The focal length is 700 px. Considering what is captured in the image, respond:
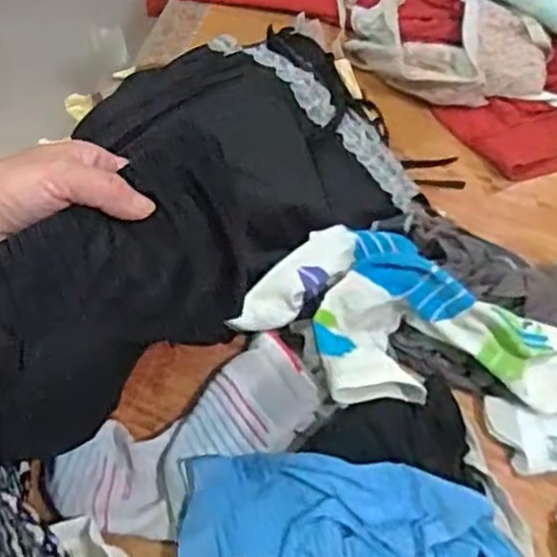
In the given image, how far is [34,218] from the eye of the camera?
0.367 meters

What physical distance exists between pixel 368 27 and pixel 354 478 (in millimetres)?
542

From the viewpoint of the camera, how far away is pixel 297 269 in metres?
0.676

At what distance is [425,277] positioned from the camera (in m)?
0.672

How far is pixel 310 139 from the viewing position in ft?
2.403

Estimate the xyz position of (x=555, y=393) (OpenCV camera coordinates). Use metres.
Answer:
(0.231, 0.088, 0.707)

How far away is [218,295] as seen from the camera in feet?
1.800

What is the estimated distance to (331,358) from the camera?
63.6 centimetres

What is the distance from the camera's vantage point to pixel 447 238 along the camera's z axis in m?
0.734

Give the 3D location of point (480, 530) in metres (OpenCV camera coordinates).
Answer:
(0.143, 0.180, 0.626)

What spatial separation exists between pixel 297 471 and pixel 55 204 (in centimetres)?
34.2

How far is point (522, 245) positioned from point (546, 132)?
0.143 meters

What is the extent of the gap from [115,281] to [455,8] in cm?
64.5

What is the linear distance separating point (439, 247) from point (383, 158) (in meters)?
0.101

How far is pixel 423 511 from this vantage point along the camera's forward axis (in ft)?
2.015

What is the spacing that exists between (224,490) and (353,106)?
1.308ft

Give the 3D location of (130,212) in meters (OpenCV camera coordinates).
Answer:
(-0.085, -0.039, 0.392)

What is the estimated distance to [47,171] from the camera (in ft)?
1.208
